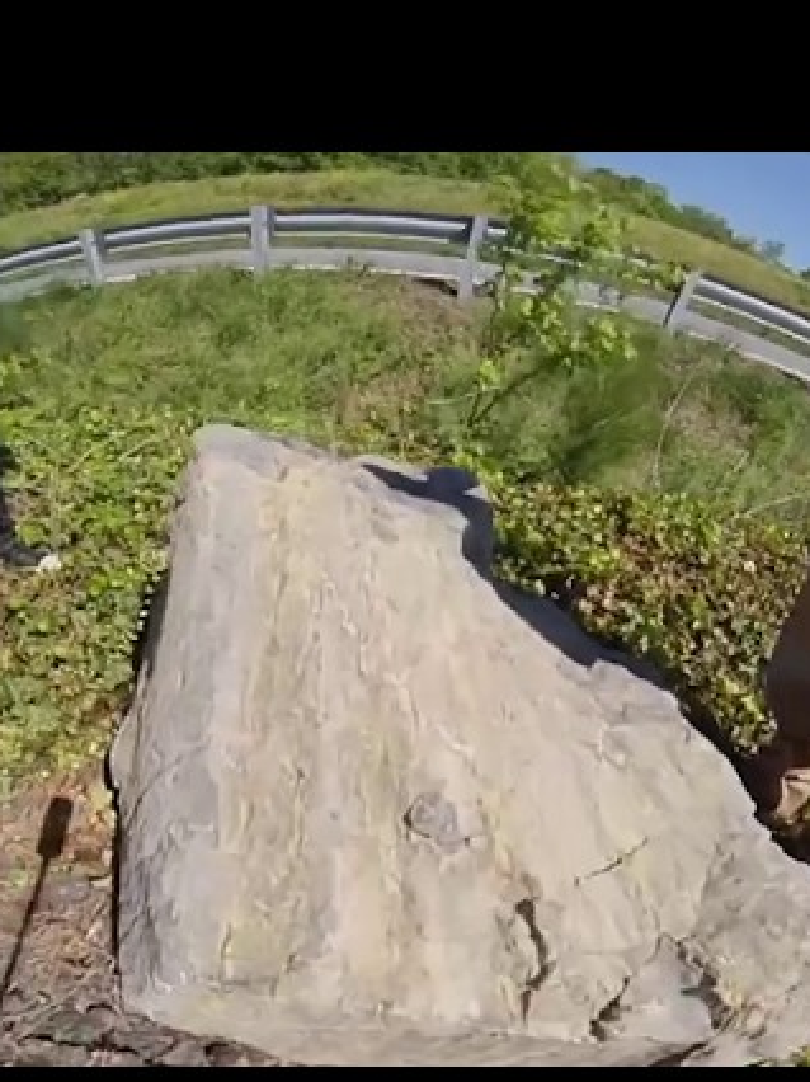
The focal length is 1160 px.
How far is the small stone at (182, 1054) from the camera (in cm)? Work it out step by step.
Endpoints: (156, 1059), (208, 1059)
Real size: about 10.4 cm
Apparent size = 208 - 156 = 52 px
Distance from the camera = focal length * real size / apparent size = 1160 * 10.4 / 52 = 232.0 cm
